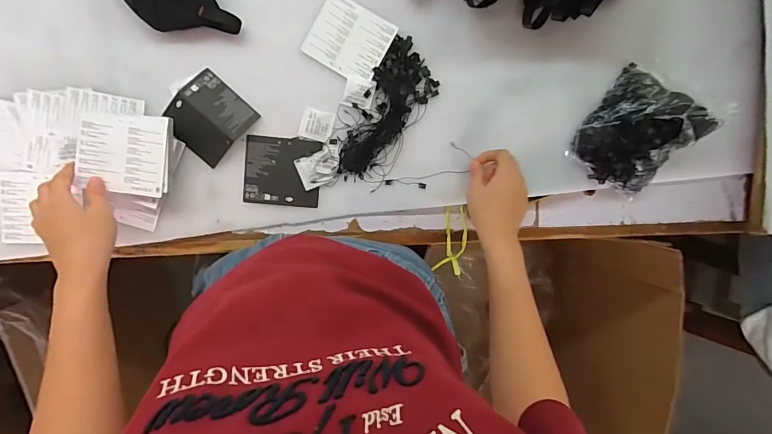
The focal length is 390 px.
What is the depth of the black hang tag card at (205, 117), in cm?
50.2
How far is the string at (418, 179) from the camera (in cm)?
53.5
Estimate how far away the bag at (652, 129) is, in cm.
52.9
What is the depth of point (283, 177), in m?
0.52
